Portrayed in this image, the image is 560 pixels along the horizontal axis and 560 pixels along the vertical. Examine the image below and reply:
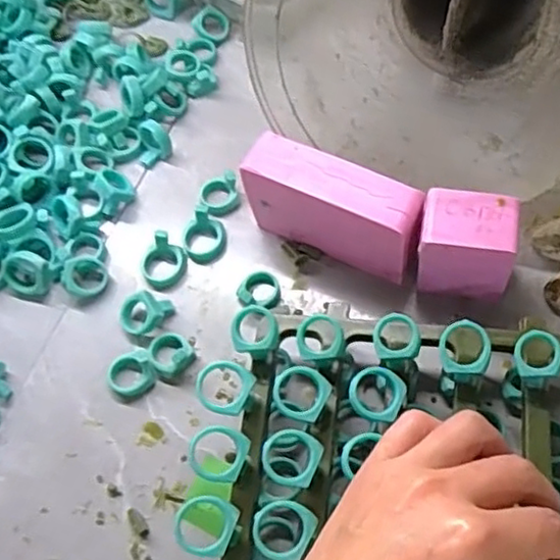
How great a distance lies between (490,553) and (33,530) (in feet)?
0.872

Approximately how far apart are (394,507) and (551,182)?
0.734ft

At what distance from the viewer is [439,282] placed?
15.66 inches

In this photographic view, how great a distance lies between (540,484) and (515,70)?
279 mm

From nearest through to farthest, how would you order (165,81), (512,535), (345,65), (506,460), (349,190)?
(512,535)
(506,460)
(349,190)
(345,65)
(165,81)

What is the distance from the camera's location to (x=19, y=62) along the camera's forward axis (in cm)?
51.5

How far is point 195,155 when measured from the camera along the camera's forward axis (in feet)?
1.617

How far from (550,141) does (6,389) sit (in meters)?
0.357

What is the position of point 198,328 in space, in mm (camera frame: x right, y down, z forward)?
(-49, 31, 433)

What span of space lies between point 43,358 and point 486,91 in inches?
13.05

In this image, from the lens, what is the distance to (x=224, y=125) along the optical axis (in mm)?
501

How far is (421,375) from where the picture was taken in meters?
0.391

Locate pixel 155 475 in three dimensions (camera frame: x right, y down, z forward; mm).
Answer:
(-69, 112, 394)

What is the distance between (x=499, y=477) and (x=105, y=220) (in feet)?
1.049

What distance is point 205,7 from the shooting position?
53.4 cm

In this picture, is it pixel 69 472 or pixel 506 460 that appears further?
pixel 69 472

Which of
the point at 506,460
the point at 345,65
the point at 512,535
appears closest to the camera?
the point at 512,535

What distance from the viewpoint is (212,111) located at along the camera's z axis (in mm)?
508

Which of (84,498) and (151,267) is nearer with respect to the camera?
(84,498)

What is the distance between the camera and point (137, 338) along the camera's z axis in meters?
0.431

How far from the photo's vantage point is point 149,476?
1.292ft

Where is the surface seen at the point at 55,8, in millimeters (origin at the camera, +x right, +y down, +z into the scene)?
(-166, -205, 548)

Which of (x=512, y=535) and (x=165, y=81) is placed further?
(x=165, y=81)
